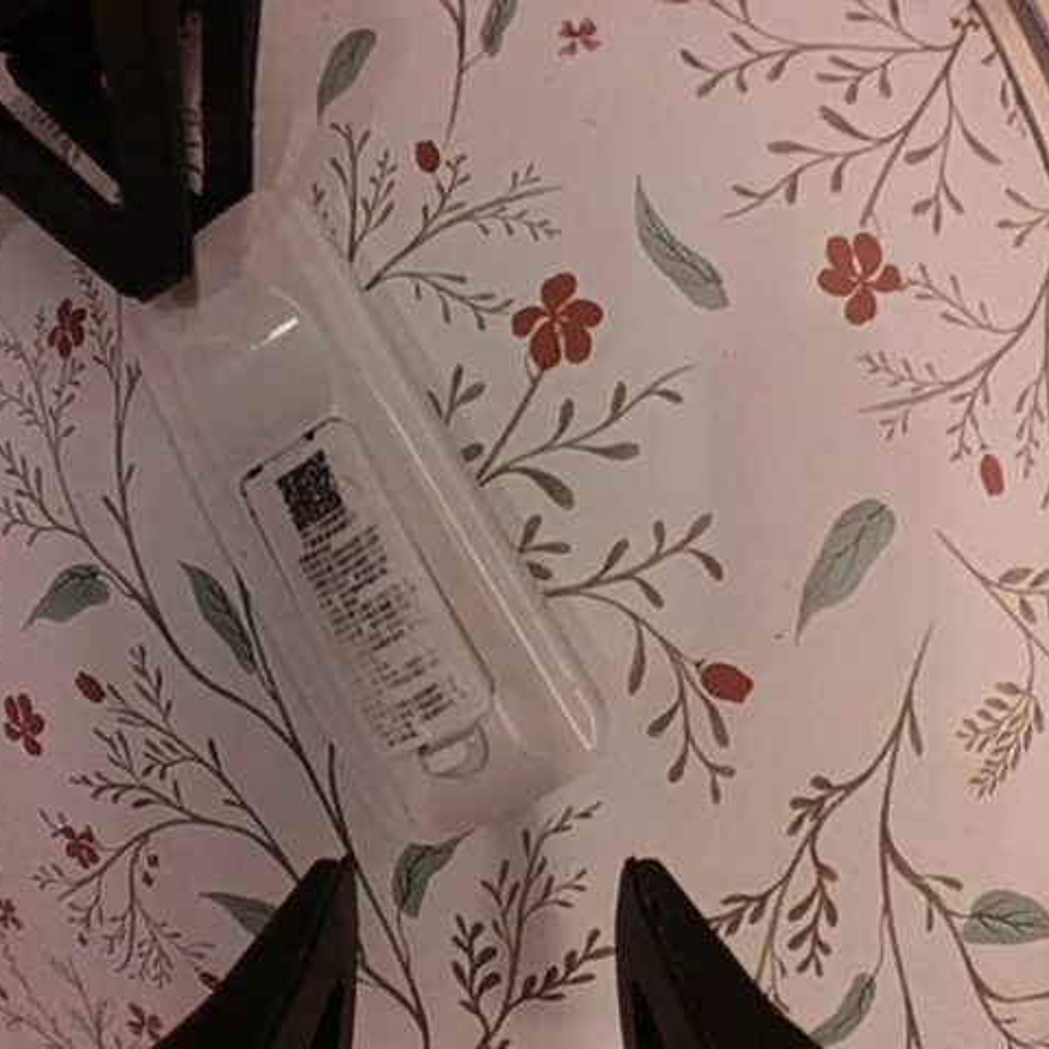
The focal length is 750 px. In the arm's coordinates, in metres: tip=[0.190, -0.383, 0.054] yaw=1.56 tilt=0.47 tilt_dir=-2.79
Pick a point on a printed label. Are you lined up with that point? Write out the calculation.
Printed label: at (372, 623)
Where the gripper would land: (519, 816)
Error right in the picture ≈ -0.024 m
Error up in the picture ≈ 0.034 m
Picture right, in the arm's axes = (cos(yaw), sin(yaw)) = (cos(1.56), sin(1.56)) = (0.011, 1.000)
Picture up, in the arm's axes = (-sin(yaw), cos(yaw)) = (-1.000, 0.011)
Move = error right × picture right + error up × picture up = -0.024 × (0.011, 1.000) + 0.034 × (-1.000, 0.011) = (-0.034, -0.024) m
Target = tip + move = (0.190, -0.383) + (-0.034, -0.024) = (0.156, -0.407) m
Length of the move = √((-0.034)² + (-0.024)²) = 0.042 m
Lined up (within 0.02 m)? 0.042 ≥ 0.02, so no
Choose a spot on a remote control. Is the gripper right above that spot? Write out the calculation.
Remote control: at (429, 549)
Where the gripper would land: (519, 816)
Error right in the picture ≈ -0.017 m
Error up in the picture ≈ 0.047 m
Picture right, in the arm's axes = (cos(yaw), sin(yaw)) = (cos(1.56), sin(1.56)) = (0.011, 1.000)
Picture up, in the arm's axes = (-sin(yaw), cos(yaw)) = (-1.000, 0.011)
Move = error right × picture right + error up × picture up = -0.017 × (0.011, 1.000) + 0.047 × (-1.000, 0.011) = (-0.047, -0.016) m
Target = tip + move = (0.190, -0.383) + (-0.047, -0.016) = (0.143, -0.399) m
Length of the move = √((-0.047)² + (-0.016)²) = 0.050 m
Lined up (within 0.02 m)? 0.050 ≥ 0.02, so no
